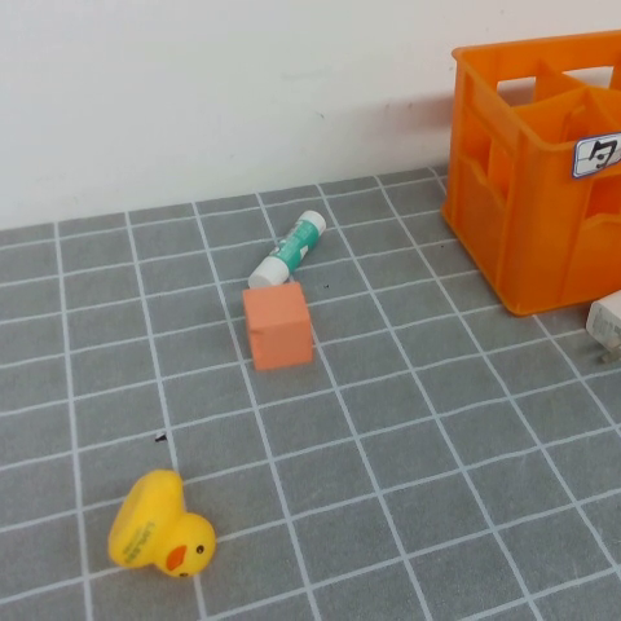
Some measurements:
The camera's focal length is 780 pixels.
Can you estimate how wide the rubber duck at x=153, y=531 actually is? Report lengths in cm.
roughly 4.5 centimeters

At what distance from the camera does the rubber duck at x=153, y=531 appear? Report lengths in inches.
roughly 14.2 inches

